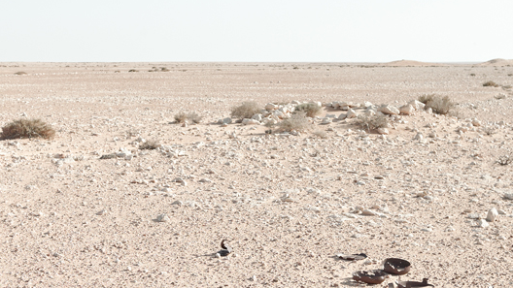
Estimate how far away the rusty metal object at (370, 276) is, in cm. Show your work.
Edge pixels: (352, 278), (387, 276)
Real span ≈ 37.4 cm
Span in the image = √((387 − 352)² + (278 − 276)²) = 35 px
Focal length ≈ 610 px
Distance from the camera = focal length × real span / span in the image = 610 × 37.4 / 35 = 651.8 cm
